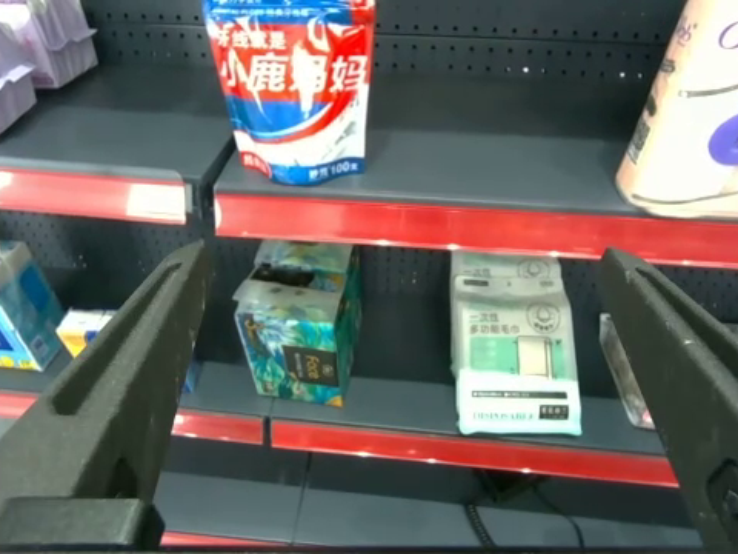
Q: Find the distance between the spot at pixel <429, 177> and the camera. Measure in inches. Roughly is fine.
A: 19 inches
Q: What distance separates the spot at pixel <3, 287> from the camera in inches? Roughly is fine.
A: 27 inches
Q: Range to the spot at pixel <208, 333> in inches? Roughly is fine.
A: 32 inches
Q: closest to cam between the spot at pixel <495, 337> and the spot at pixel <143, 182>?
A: The spot at pixel <143, 182>
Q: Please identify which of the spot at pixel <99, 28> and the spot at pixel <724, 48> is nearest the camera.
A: The spot at pixel <724, 48>
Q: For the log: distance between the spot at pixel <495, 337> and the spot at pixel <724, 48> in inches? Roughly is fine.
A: 18 inches
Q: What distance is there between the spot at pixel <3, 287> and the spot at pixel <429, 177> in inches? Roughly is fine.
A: 23 inches
